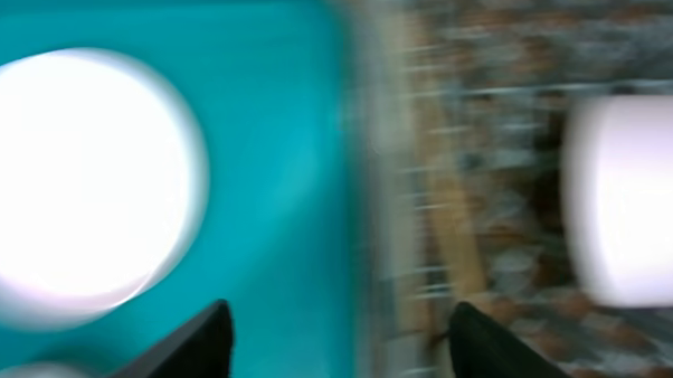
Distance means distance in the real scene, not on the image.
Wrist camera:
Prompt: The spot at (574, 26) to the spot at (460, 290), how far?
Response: Roughly 20.3 centimeters.

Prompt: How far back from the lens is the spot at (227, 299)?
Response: Maybe 27.1 centimeters.

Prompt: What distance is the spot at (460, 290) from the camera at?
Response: Around 26.0 centimeters.

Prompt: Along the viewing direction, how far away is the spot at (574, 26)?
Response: The spot at (574, 26) sits about 25.1 centimeters away.

